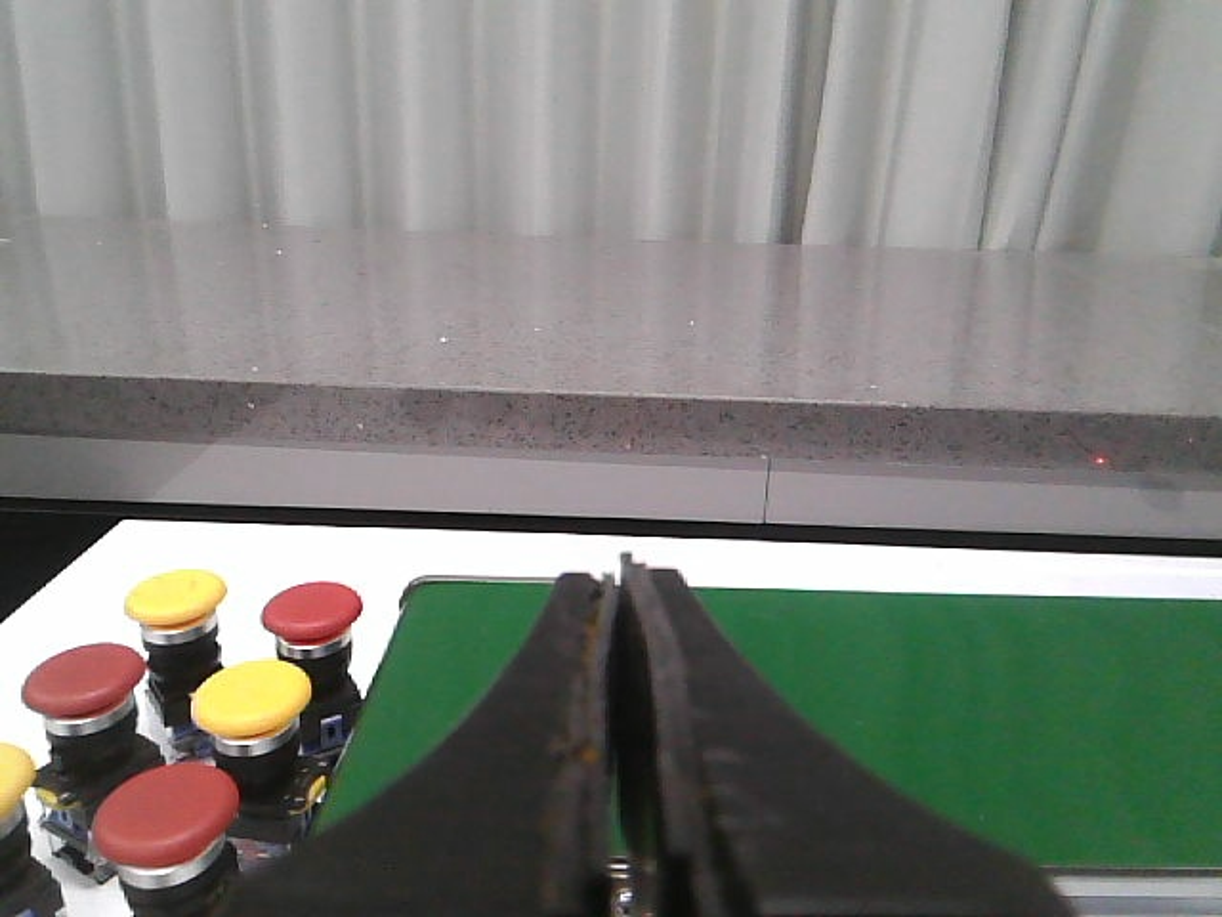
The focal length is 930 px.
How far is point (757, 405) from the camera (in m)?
0.567
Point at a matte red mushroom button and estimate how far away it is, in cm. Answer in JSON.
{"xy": [312, 612], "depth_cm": 37.2}
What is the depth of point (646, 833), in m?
0.087
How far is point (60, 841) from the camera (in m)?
0.344
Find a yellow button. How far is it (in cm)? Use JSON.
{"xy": [252, 698], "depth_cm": 32.1}
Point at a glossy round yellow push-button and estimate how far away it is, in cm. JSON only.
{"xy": [14, 763], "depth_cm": 28.8}
